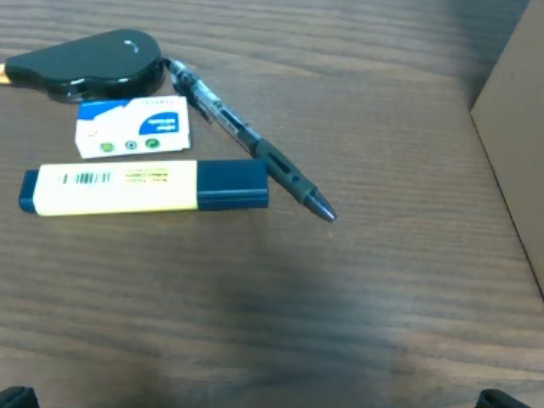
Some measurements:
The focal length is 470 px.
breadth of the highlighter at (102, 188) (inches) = 1.0
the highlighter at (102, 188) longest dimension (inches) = 4.5
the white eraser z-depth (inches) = 9.2
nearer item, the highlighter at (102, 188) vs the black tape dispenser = highlighter
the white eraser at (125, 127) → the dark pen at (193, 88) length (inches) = 1.9
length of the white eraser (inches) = 2.2
